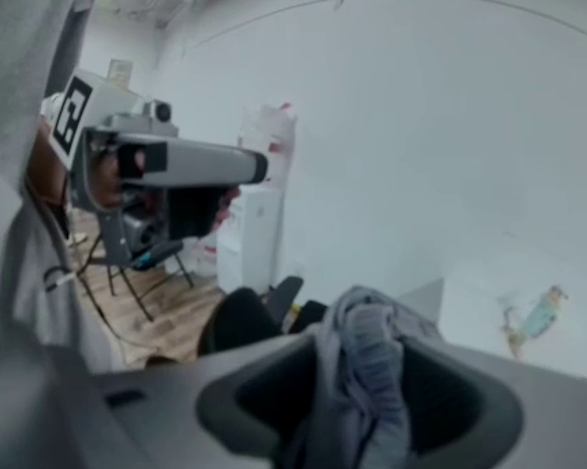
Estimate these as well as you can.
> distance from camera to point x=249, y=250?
I'd say 1.40 m.
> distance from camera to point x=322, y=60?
I'd say 1.03 m.
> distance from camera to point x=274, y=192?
I'd say 1.36 m.
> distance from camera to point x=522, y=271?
I'd say 0.53 m.
